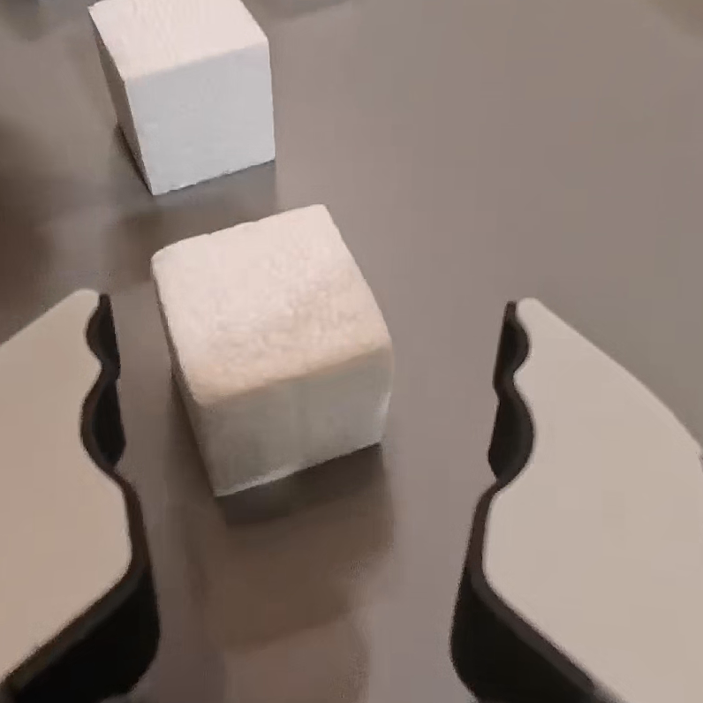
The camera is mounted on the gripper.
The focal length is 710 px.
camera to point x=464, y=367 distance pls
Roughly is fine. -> I'd estimate 22 cm.
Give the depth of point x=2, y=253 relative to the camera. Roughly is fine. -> The depth is 23 cm.
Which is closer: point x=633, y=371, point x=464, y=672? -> That would be point x=464, y=672.
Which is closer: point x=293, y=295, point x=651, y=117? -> Going with point x=293, y=295.
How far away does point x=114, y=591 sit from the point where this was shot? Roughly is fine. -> I'd estimate 7 cm.
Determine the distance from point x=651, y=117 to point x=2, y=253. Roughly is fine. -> I get 25 cm.
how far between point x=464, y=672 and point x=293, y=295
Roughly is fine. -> approx 10 cm
